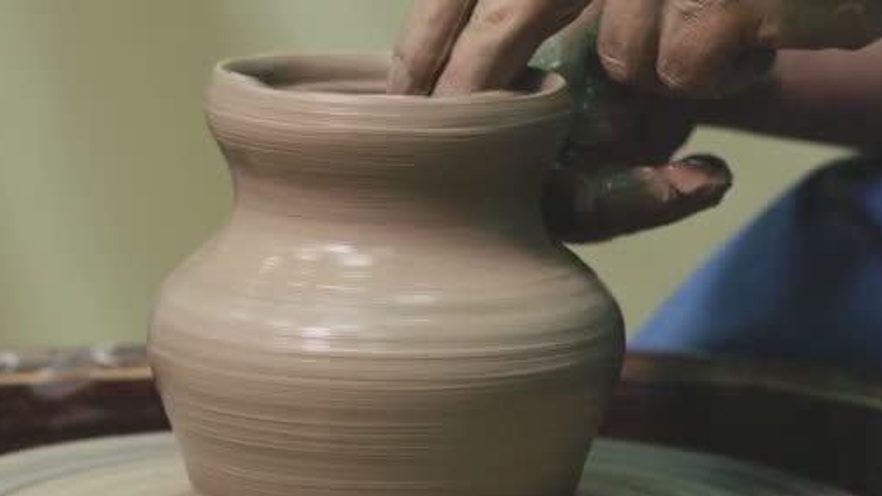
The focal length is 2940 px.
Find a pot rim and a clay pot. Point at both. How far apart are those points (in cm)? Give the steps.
Pot rim: at (367, 94), depth ≈ 102.5 cm
Clay pot: at (383, 302), depth ≈ 95.5 cm
Gap in the image plane ≈ 7.2 cm
Depth gap = 102.5 - 95.5 = 7.0 cm
Total distance = √(gap in the image plane² + depth gap²) = √(7.2² + 7.0²) = 10.0 cm
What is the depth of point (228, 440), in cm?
98.0
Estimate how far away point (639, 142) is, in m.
1.128
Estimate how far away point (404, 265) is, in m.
0.967
